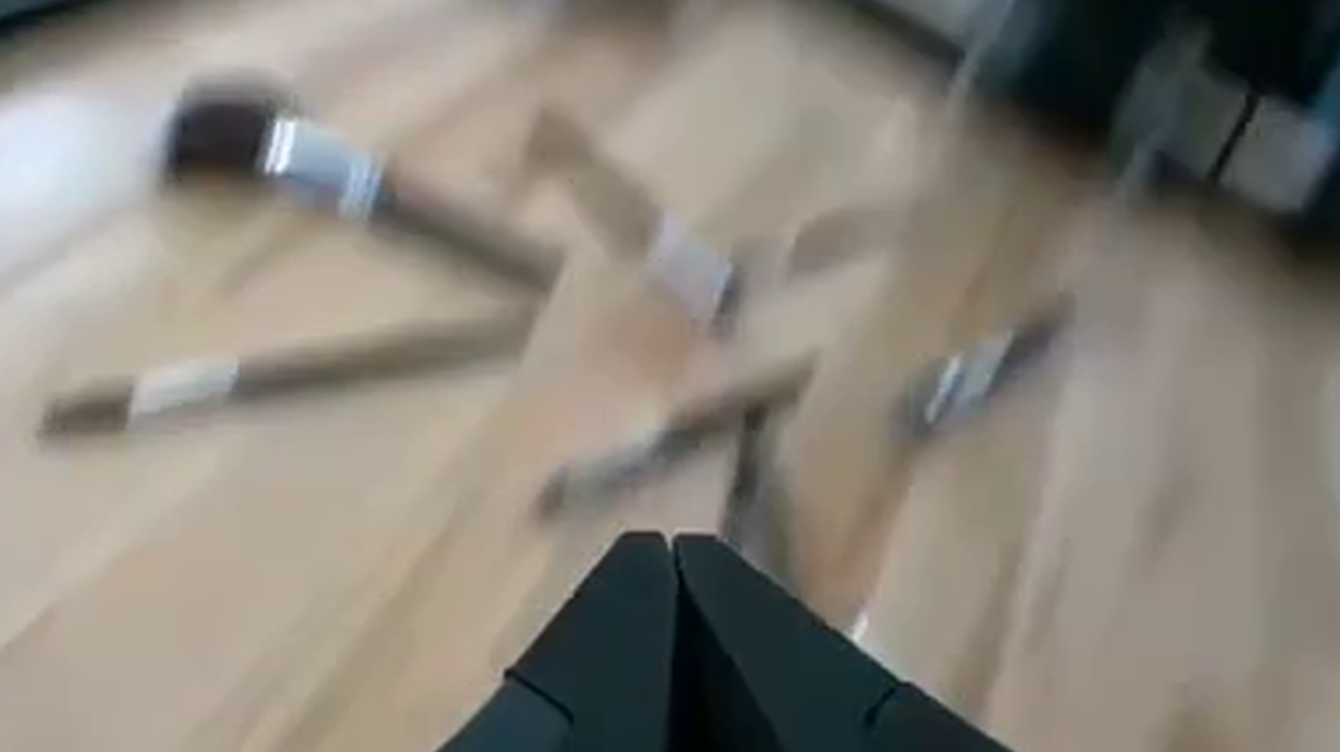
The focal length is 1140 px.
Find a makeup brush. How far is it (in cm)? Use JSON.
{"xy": [110, 407], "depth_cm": 31.3}
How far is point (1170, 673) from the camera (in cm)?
35.8
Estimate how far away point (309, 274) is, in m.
0.37
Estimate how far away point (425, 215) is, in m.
0.41
